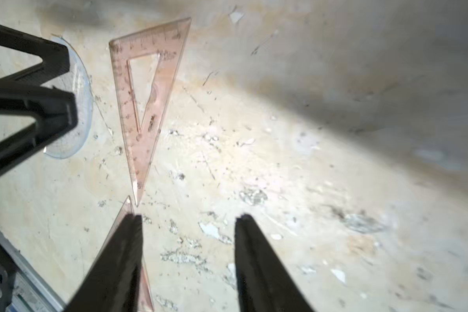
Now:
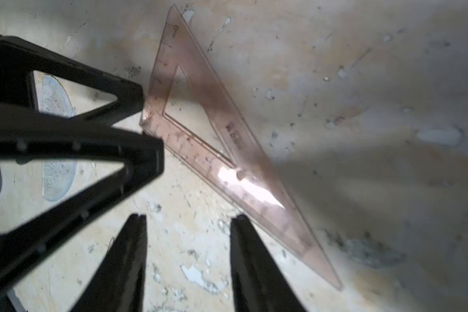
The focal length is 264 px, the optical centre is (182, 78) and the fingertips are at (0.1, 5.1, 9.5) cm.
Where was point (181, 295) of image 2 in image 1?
[196, 244]
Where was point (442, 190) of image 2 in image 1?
[421, 188]
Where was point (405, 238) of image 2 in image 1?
[389, 216]
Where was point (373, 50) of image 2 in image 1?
[399, 85]
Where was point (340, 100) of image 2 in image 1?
[363, 117]
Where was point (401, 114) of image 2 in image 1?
[406, 135]
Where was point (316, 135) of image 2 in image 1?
[338, 140]
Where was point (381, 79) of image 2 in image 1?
[398, 108]
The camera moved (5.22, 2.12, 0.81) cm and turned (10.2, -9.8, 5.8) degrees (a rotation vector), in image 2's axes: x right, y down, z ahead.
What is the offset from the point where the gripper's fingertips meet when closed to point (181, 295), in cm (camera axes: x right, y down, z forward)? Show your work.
Same point in image 1: (196, 244)
Lens distortion: small
Corrected for the turn = (196, 244) rotated by (-10.2, 9.8, -5.8) degrees = (271, 321)
Parallax in x = 271 - 181 = 90 px
Pixels from centre = 271 - 182 = 89 px
Depth = (focal length * move right - pixels from centre * move ahead) / parallax = (264 * 5.22 - 89 * 0.81) / 90 = (1378.08 - 72.09) / 90 = 1305.99 / 90 = 14.5 cm
Right of the camera ~ -0.1 cm
Down from the camera ~ 11.1 cm
Offset = (right, down, depth) - fingertips = (-0.1, 11.1, 14.5) - (0.1, 5.1, 9.5) = (-0.2, 6.0, 5.0) cm
If I closed now, would that point be between the fingertips? no
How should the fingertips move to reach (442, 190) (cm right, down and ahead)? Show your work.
Same point in image 1: (421, 188)
Lens distortion: small
Corrected for the turn = (421, 188) rotated by (-10.2, 9.8, -5.8) degrees = (571, 244)
Parallax in x = 571 - 442 = 129 px
Pixels from centre = 571 - 182 = 389 px
Depth = (focal length * move right - pixels from centre * move ahead) / parallax = (264 * 5.22 - 389 * 0.81) / 129 = (1378.08 - 315.09) / 129 = 1062.99 / 129 = 8.2 cm
Right of the camera ~ 8.1 cm
Down from the camera ~ 3.3 cm
Offset = (right, down, depth) - fingertips = (8.1, 3.3, 8.2) - (0.1, 5.1, 9.5) = (8.0, -1.8, -1.3) cm
If I closed now, would that point be between the fingertips? no
